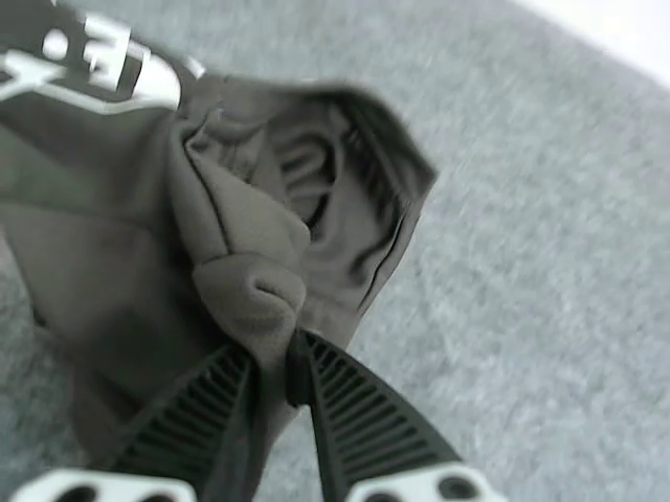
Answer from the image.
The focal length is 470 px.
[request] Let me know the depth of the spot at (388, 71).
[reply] 10.7 inches.
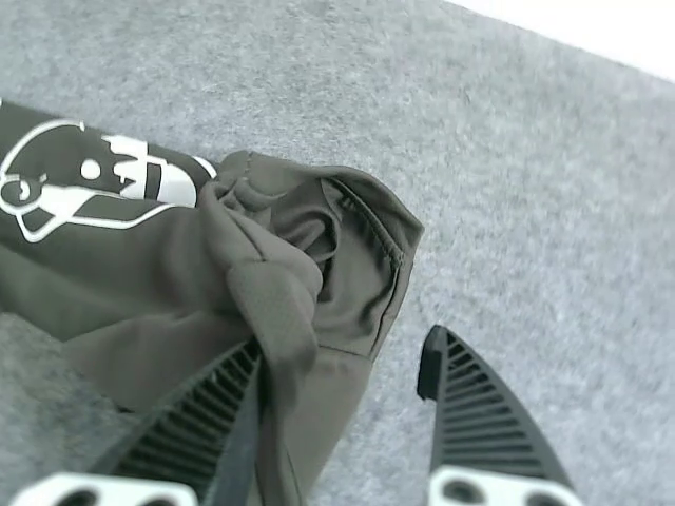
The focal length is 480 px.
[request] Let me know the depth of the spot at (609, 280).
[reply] 10.4 inches.
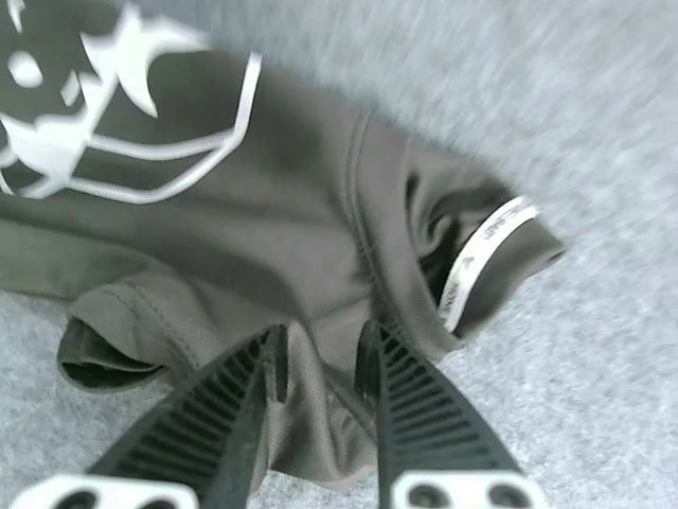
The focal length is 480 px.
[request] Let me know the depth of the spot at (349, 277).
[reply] 7.3 inches.
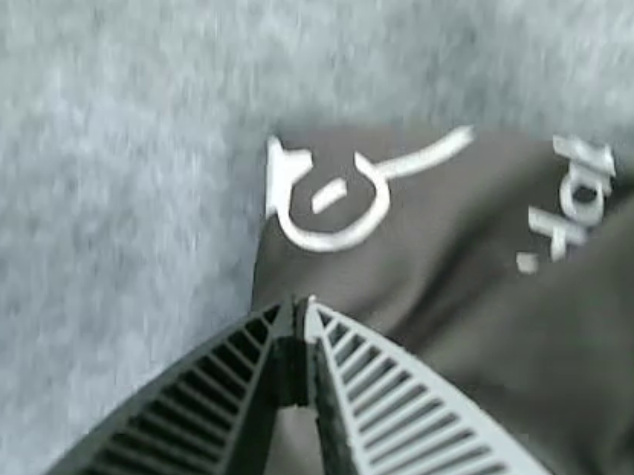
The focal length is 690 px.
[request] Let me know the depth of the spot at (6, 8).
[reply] 8.3 inches.
